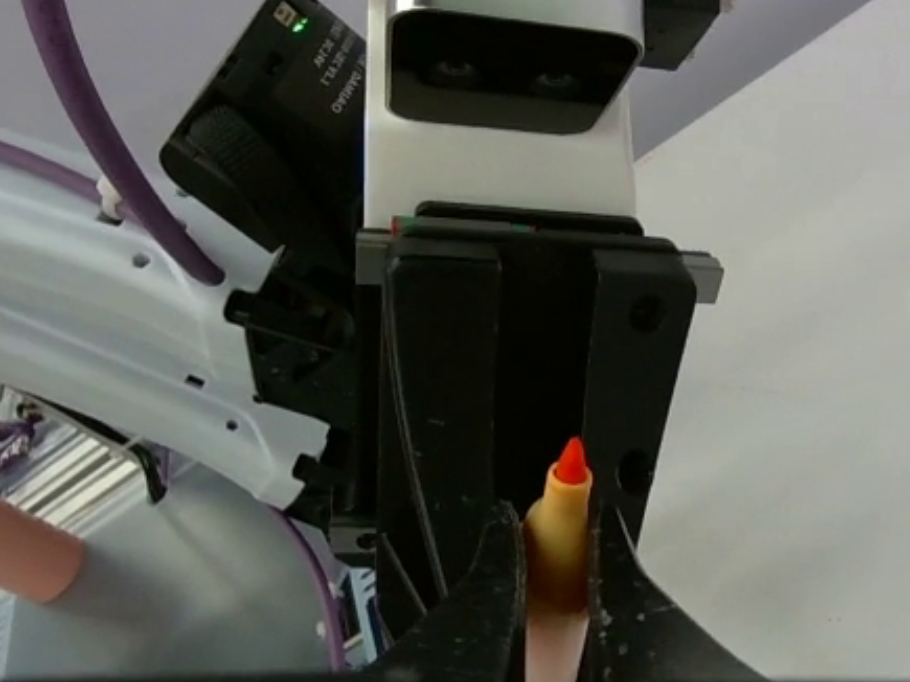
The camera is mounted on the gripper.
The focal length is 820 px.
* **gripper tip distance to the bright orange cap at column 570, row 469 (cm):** 2
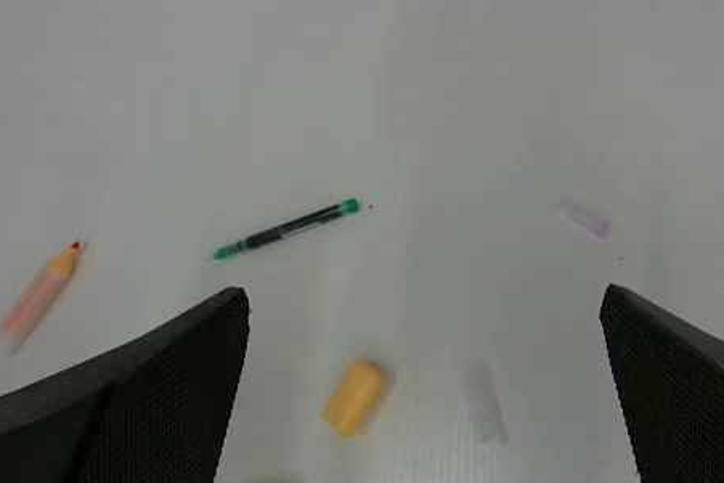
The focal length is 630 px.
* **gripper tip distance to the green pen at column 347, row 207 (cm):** 29
